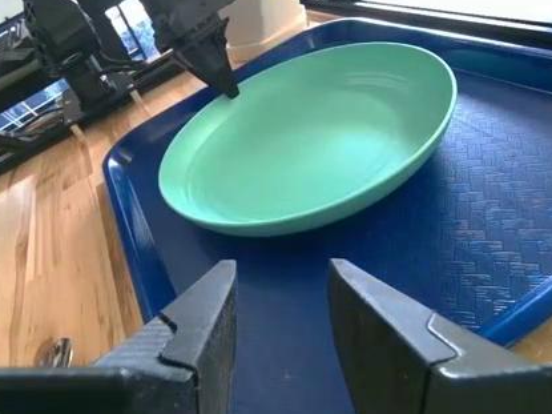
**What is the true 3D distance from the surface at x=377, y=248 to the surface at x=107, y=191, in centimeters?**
33.1 cm.

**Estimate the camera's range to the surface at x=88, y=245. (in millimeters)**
411 mm.

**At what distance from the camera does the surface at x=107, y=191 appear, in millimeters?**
485 mm.

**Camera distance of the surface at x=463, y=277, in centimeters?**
25.1 cm.

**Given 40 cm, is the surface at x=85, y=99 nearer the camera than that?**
Nope.

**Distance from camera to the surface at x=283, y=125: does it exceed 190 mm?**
Yep.

